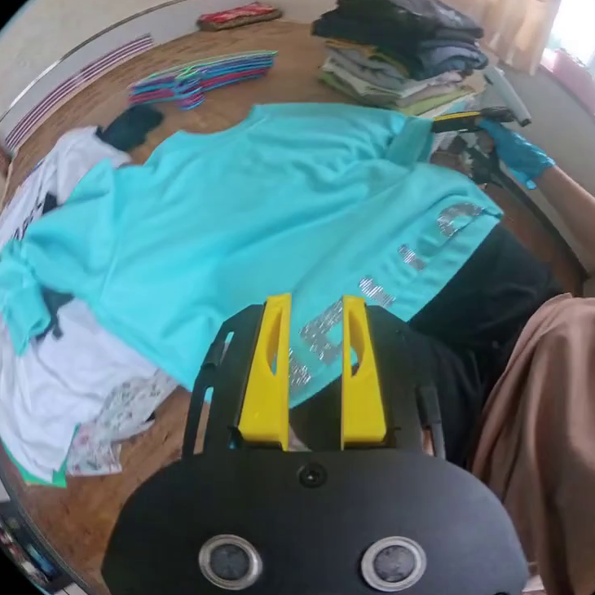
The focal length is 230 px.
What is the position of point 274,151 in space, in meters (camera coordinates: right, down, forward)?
(-0.055, -0.307, 0.428)

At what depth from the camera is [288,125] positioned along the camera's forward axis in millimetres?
456

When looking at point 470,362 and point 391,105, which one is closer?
point 470,362

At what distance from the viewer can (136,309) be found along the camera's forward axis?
0.270 metres

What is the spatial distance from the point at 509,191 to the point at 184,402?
280.4 cm

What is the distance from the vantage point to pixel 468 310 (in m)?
0.279

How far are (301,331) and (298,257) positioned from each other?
10.6 cm

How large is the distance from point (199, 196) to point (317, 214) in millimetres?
225

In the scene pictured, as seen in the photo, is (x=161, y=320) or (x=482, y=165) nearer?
(x=161, y=320)

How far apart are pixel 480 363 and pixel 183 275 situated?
435 millimetres

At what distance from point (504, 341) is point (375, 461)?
1.076ft

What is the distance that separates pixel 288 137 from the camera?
442mm

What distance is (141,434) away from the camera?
0.876 meters

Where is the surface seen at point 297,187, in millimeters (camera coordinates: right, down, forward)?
(-2, -200, 394)

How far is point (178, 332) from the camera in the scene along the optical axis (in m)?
0.270

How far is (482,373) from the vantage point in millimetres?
228

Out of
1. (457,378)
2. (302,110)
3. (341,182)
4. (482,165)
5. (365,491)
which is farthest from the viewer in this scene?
(482,165)

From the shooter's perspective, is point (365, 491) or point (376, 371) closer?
point (365, 491)

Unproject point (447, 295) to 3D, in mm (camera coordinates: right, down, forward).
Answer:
(225, -3, 300)

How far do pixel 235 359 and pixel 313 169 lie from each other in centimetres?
42.9

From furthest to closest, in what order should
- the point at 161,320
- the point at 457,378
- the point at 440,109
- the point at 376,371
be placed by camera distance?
the point at 440,109
the point at 161,320
the point at 457,378
the point at 376,371

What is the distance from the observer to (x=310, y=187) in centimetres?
39.4

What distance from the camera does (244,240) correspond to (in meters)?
0.348
